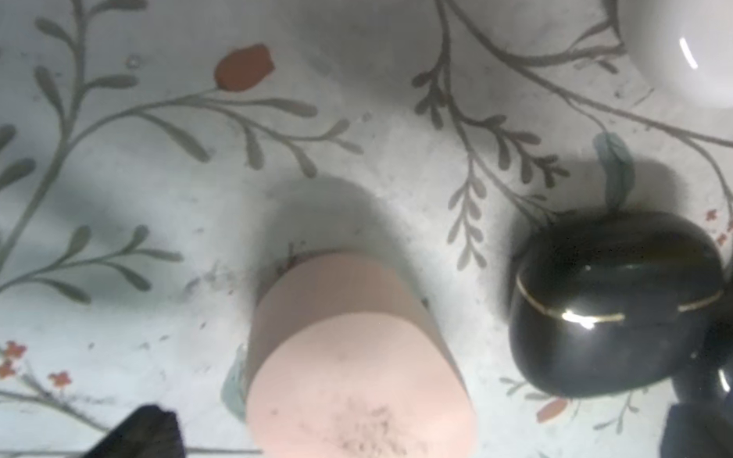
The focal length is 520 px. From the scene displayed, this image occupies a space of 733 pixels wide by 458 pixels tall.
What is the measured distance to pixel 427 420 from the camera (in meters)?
0.12

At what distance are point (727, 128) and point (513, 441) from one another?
4.15 inches

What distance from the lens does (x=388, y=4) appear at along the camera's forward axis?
97mm

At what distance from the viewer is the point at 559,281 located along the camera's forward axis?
0.383ft

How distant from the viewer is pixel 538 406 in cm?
16.4

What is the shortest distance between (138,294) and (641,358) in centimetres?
11.4

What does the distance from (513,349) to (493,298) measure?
13mm

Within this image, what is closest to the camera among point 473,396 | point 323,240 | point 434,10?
point 434,10

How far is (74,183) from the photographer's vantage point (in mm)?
104

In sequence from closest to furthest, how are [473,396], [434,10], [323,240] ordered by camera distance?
[434,10] < [323,240] < [473,396]

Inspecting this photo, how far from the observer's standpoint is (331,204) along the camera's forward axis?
0.12 m

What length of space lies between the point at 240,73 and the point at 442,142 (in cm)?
4.4

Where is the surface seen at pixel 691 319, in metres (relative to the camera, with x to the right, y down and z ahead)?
(0.077, 0.020, 0.123)

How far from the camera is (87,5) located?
89 mm

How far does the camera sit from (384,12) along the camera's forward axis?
9.7 centimetres

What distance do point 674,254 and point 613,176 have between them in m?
0.02

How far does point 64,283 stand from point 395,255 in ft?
0.22

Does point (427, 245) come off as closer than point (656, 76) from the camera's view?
No

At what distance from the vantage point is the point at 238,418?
14.1 cm

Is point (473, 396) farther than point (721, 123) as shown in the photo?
Yes

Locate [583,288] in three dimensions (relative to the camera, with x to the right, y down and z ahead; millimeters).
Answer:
(48, 12, 115)

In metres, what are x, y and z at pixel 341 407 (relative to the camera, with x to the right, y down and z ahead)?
(-0.004, 0.031, 0.110)

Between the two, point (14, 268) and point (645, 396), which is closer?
point (14, 268)
